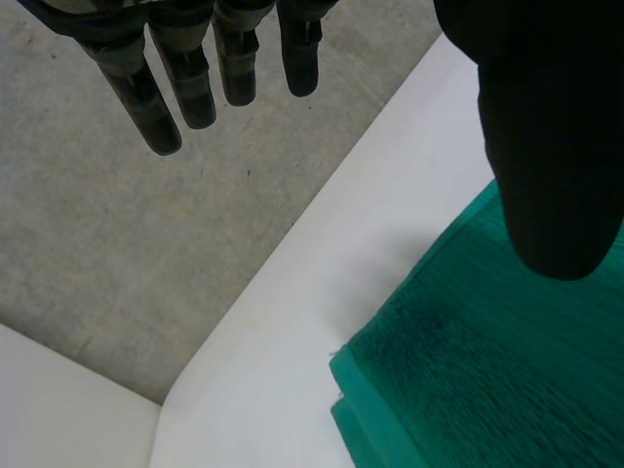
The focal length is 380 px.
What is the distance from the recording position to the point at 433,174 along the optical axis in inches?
12.13

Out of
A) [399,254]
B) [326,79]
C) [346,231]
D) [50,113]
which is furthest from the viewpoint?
[326,79]

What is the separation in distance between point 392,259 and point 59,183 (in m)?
0.451

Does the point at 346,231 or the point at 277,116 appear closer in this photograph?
the point at 346,231

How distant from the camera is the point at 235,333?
47.2 cm

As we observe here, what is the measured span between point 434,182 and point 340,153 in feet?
0.973

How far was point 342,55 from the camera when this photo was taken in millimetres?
554

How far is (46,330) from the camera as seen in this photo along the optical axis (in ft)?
1.715

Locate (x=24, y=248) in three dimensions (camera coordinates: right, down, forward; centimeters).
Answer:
(-37.8, 1.4, 49.7)

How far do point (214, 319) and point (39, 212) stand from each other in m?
0.272

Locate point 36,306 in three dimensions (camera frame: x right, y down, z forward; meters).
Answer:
(-0.375, 0.094, 0.514)

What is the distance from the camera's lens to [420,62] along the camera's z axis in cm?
56.7

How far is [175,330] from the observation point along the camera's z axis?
56.6 cm

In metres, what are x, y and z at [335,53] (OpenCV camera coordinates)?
(0.033, -0.267, 0.551)

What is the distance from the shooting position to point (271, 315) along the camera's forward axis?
1.335ft

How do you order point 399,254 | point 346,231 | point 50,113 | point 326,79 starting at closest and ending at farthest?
1. point 399,254
2. point 346,231
3. point 50,113
4. point 326,79

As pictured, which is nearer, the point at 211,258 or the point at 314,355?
the point at 314,355

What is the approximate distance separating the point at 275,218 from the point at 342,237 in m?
0.212

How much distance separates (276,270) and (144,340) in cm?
23.4

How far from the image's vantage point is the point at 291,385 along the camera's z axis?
28.1 cm

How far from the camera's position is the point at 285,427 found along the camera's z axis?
25.3 cm

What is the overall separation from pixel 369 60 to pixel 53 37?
413 millimetres

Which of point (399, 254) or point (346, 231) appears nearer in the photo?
point (399, 254)
